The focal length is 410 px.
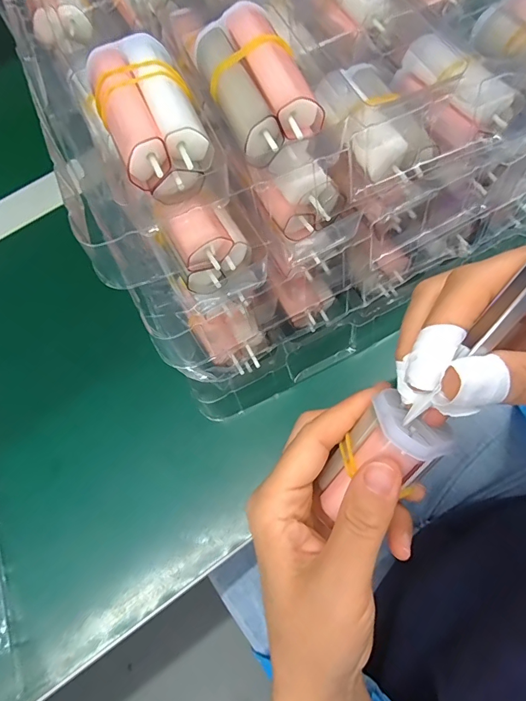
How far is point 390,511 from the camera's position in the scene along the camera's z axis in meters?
0.16

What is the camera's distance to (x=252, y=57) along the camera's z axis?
0.16 m

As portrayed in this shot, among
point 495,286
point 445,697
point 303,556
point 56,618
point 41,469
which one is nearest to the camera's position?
point 495,286

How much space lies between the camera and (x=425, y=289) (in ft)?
0.55

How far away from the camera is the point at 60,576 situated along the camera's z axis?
0.757 ft

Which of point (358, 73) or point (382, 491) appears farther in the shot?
point (358, 73)

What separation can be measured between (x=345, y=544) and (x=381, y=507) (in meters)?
0.02

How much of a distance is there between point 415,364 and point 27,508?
0.774ft

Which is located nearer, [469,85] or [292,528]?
[292,528]

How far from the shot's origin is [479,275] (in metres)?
0.14

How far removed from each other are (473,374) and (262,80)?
13.7cm

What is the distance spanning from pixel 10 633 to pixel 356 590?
0.622 feet

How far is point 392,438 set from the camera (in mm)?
161

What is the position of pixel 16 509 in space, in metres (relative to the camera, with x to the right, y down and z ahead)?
(-0.148, 0.095, 0.244)

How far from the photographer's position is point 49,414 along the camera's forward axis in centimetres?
27.1

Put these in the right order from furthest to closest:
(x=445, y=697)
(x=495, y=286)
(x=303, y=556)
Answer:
1. (x=445, y=697)
2. (x=303, y=556)
3. (x=495, y=286)

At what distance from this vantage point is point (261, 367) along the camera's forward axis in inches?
9.34

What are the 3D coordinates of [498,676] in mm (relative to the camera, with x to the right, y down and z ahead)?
(101, 140, 174)

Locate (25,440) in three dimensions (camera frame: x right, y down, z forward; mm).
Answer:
(-152, 58, 261)

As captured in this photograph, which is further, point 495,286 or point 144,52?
point 144,52

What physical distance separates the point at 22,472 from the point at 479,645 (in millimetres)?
269

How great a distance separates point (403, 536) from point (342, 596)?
5.2 cm

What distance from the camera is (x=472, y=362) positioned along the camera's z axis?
5.74 inches
